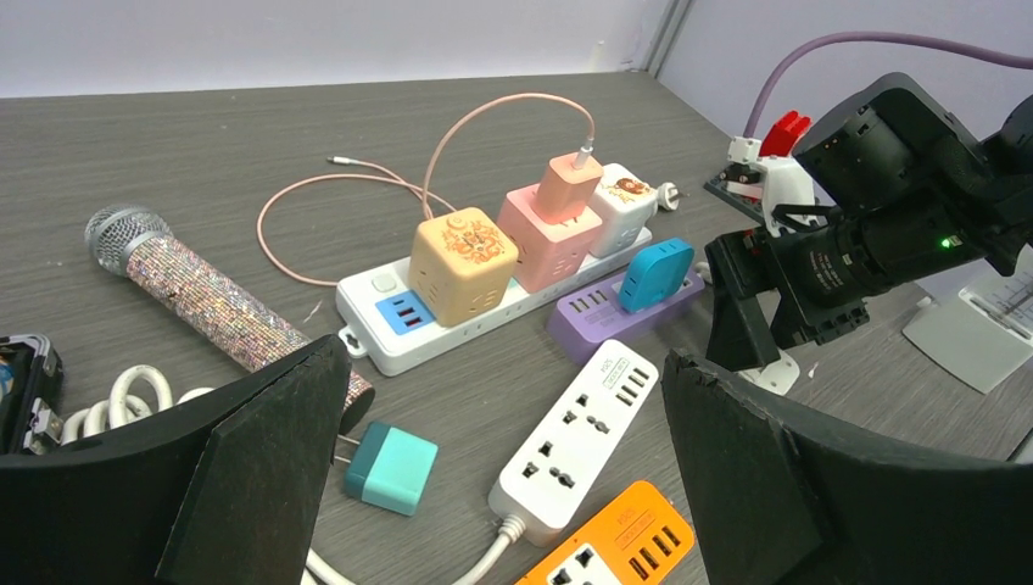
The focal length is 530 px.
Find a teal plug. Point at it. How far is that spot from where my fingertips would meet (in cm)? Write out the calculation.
Where the fingertips would meet: pixel (505, 359), depth ≈ 14.9 cm
Teal plug: pixel (392, 460), depth ≈ 30.5 cm
Ahead = object depth - fingertip depth = 30.5 - 14.9 = 15.6 cm
Right of the fingertips ≈ -6.9 cm
Down from the fingertips ≈ 7.8 cm
Straight-line distance = sqrt(ahead^2 + right^2 + down^2) = sqrt(15.6^2 + (-6.9)^2 + 7.8^2) = 18.8 cm
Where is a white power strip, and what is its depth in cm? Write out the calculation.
Location: (547, 478)
Edges: (543, 420), (605, 462)
Apparent size = sqrt((605 - 543)^2 + (462 - 420)^2) = 75 px
Actual size ≈ 4.8 cm
Depth = focal length * actual size / apparent size = 530 * 4.8 / 75 = 33.9 cm
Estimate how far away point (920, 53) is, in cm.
63.5
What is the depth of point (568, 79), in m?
0.799
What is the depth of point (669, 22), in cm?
87.6
